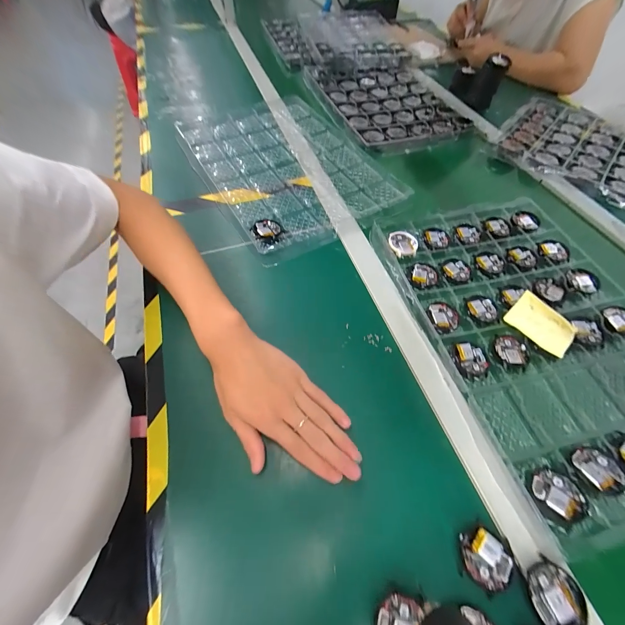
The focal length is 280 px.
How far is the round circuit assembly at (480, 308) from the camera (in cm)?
39.0
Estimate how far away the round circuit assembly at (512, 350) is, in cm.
35.7
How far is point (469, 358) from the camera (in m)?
0.34
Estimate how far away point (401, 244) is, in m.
0.44
